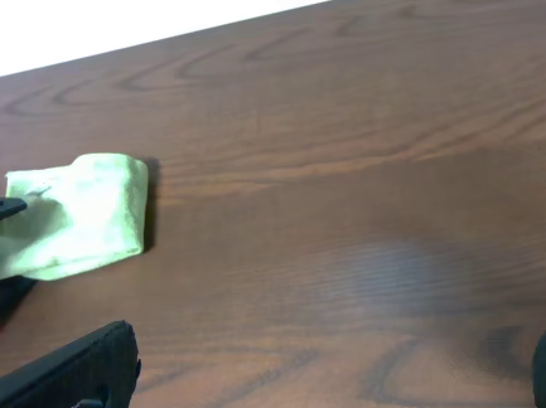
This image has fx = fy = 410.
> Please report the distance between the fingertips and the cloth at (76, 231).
approximately 39 centimeters
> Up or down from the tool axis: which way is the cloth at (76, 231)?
down
